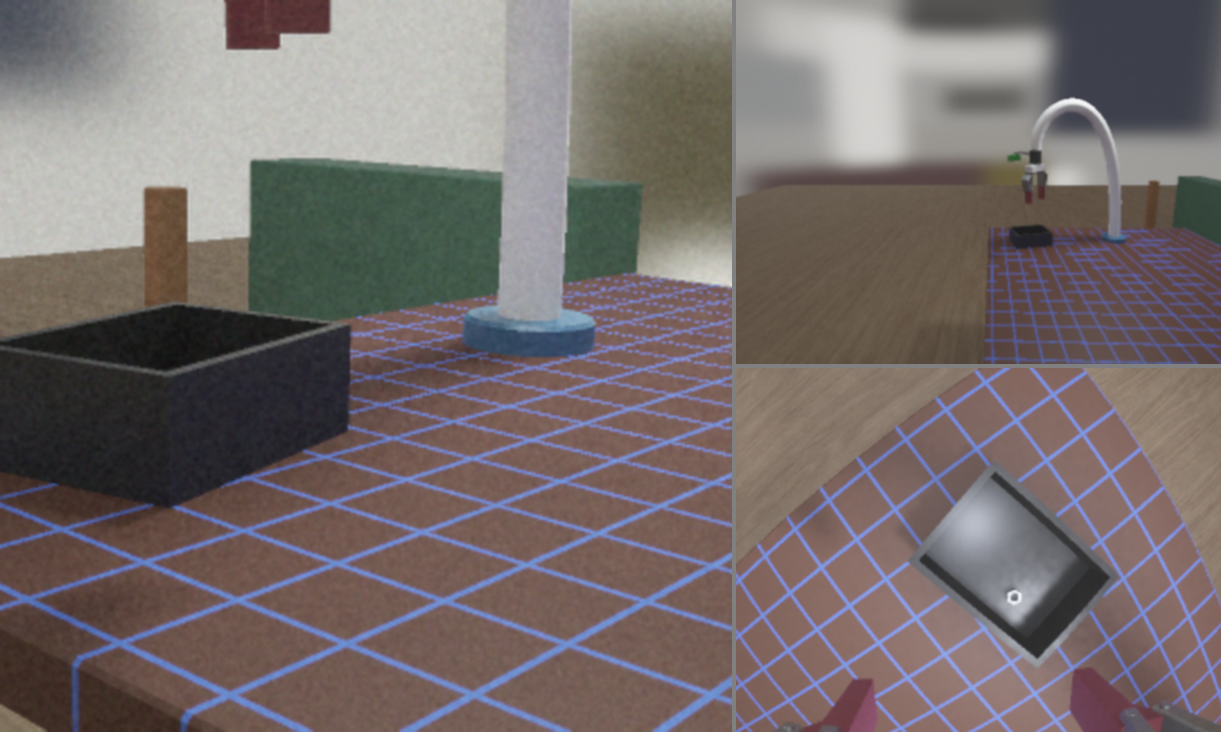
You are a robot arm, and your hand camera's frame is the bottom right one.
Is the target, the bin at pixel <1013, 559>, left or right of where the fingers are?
Right.
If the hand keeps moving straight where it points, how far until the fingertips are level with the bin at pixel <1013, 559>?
~17.9 cm.
